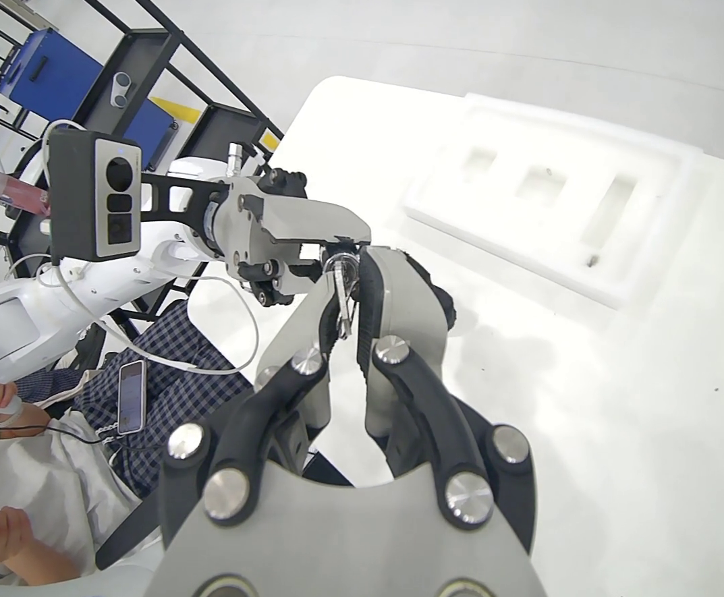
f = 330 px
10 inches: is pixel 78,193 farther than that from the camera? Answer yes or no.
no
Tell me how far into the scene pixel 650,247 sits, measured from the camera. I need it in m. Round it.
0.34 meters
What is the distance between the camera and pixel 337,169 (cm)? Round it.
58 centimeters
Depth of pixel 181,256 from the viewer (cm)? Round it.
32 centimeters
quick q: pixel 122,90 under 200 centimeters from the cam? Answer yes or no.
yes
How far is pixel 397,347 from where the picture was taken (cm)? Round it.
8 centimeters
